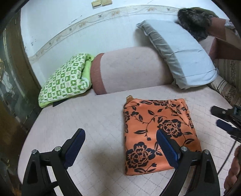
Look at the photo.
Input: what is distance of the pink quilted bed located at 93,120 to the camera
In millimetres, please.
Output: About 381 millimetres from the camera.
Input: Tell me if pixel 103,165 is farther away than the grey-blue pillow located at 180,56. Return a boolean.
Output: false
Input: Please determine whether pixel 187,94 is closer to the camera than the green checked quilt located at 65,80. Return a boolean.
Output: true
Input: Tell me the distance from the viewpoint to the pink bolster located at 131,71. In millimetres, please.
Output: Estimated at 495 millimetres.
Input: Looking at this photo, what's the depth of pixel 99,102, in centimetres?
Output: Pixel 99,102 sits about 48.5 centimetres away.
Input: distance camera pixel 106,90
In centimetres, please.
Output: It's 55.4 centimetres away.
